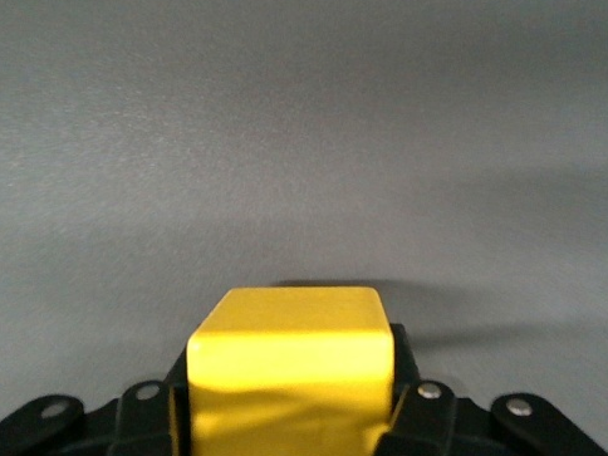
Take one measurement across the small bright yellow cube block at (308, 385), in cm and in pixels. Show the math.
True span ≈ 4.9 cm
Endpoints: (189, 385), (393, 385)
Apparent span = 393 - 189 = 204 px
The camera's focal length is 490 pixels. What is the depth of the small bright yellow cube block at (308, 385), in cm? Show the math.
Depth = focal length · true span / apparent span = 490 · 4.9 / 204 = 11.8 cm
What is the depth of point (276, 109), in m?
0.181
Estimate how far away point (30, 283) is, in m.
0.187
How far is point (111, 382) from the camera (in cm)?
18.7
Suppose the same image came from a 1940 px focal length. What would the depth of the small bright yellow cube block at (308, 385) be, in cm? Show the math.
Depth = focal length · true span / apparent span = 1940 · 4.9 / 204 = 46.6 cm
